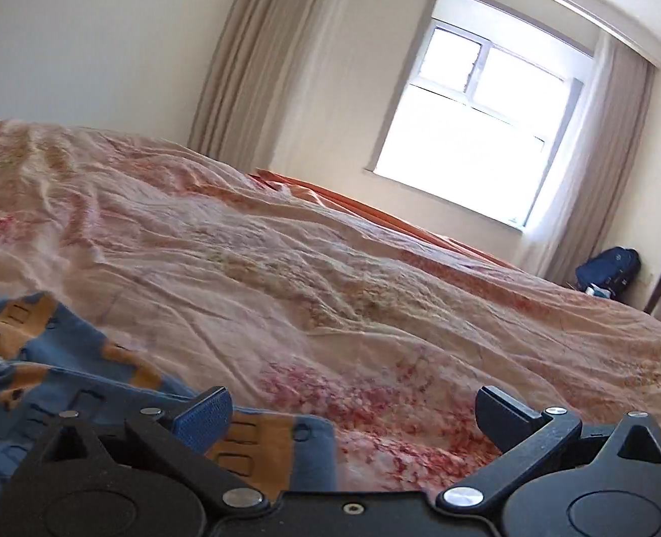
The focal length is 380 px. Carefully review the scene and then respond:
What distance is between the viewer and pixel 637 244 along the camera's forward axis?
1.879 metres

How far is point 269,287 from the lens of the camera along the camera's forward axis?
0.318 m

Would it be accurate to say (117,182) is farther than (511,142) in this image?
No

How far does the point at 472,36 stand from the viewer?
2.752 metres

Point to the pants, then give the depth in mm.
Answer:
(72, 380), 140 mm

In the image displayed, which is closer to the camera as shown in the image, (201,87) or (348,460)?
(348,460)

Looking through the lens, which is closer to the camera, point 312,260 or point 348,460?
point 348,460

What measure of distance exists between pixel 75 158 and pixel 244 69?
7.588ft

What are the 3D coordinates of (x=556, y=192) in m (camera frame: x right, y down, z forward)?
(1.600, -0.575, 2.312)

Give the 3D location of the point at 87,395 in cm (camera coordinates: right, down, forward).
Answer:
(-11.2, 5.5, 13.9)

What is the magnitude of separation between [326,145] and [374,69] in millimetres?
658

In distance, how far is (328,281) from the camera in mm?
380

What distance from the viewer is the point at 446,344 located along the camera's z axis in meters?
0.321

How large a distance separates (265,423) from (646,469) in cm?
15.1

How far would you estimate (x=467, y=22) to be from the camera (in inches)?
101.02

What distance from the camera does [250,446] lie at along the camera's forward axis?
0.150 meters

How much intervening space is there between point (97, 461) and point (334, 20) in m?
2.838

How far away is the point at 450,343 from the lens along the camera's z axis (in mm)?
323
